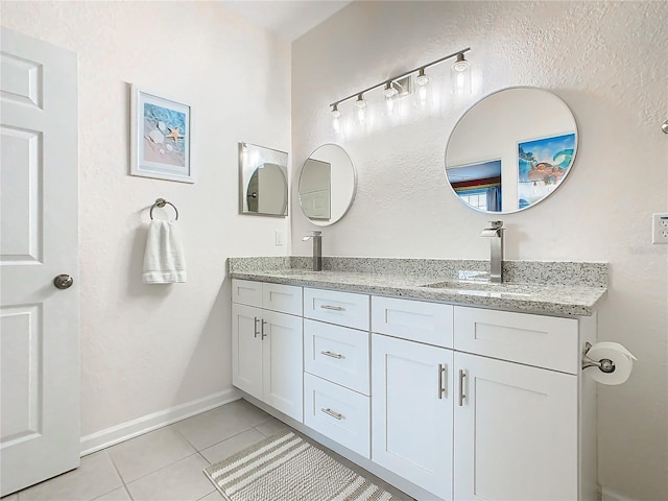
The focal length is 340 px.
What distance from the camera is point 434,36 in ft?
6.08

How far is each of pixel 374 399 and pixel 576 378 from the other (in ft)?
2.49

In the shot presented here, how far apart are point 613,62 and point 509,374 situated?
129cm

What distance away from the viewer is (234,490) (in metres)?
1.44

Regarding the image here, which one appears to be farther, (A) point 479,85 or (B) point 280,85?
(B) point 280,85

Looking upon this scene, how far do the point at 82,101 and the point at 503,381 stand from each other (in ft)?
7.32

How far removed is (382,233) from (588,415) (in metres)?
1.28

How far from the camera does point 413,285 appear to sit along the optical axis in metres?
1.46

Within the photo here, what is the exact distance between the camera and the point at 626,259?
4.31 feet

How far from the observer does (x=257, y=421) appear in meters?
2.03

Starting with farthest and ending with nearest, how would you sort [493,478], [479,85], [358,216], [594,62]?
[358,216], [479,85], [594,62], [493,478]

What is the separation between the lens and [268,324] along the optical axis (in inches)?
77.3

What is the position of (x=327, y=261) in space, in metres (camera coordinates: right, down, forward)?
(-0.05, 0.08, 2.39)

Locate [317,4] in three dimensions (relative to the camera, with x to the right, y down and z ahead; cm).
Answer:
(-11, -164, 226)

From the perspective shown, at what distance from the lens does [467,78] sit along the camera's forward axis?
1704 mm

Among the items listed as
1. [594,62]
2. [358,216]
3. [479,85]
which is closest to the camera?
[594,62]

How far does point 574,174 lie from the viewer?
1430mm

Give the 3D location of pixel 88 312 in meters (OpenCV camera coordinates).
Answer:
(-1.24, 0.31, 1.71)

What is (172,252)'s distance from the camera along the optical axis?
191 centimetres

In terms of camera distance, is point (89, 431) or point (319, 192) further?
point (319, 192)

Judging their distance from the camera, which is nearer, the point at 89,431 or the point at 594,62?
the point at 594,62

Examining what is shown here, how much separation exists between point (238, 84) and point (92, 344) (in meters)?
1.83

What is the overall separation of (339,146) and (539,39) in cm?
121
